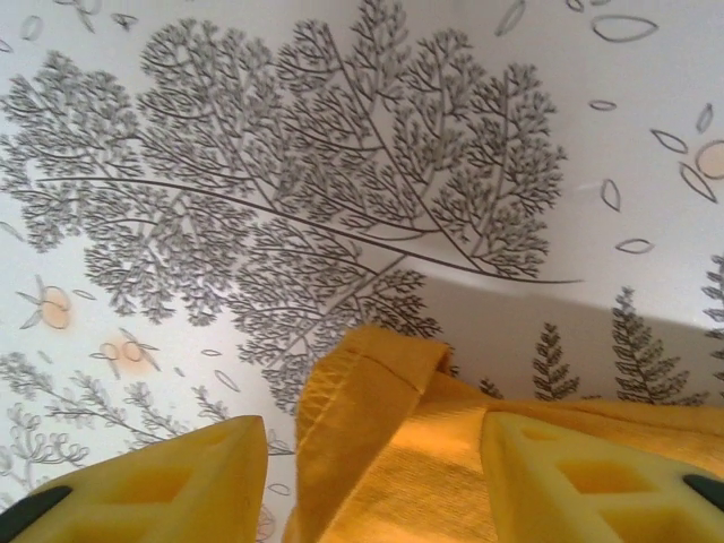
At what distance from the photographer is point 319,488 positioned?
0.334ft

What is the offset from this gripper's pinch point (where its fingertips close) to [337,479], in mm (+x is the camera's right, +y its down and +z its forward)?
(-8, 13, 7)

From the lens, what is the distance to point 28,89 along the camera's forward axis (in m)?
0.121

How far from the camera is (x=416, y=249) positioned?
0.106 m

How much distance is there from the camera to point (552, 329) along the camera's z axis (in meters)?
0.103

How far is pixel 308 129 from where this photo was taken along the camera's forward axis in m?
0.105

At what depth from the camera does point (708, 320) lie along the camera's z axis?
0.094 meters

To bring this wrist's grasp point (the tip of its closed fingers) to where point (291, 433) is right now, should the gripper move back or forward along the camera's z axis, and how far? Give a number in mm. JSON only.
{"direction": "forward", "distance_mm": 37}

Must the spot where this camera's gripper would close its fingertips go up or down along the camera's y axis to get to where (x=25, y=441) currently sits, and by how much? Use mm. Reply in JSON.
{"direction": "down", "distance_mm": 29}

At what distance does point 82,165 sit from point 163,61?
0.040m

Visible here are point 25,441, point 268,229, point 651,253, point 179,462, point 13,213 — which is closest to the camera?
point 179,462

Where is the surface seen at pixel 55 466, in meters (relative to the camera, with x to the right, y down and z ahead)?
(-0.115, 0.072, 0.162)

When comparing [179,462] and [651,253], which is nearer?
[179,462]

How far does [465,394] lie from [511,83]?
0.235 ft

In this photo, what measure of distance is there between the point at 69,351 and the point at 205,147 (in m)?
0.087

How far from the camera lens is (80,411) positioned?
0.151 meters

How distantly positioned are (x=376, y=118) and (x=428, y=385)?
0.208 ft

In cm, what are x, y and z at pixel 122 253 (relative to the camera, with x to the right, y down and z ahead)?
(-7.1, -0.5, 12.8)

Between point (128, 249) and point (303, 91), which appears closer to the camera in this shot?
point (303, 91)

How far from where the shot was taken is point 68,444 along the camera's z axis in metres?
0.157

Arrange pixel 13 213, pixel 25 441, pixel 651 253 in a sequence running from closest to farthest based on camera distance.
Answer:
pixel 651 253, pixel 13 213, pixel 25 441

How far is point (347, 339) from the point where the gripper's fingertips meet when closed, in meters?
0.028

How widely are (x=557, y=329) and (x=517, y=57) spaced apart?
61 millimetres

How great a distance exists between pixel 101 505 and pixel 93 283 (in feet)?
0.304

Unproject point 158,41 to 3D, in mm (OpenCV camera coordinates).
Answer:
(-51, -57, 108)

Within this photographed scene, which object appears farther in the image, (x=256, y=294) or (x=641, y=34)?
(x=256, y=294)

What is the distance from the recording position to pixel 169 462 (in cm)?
7.1
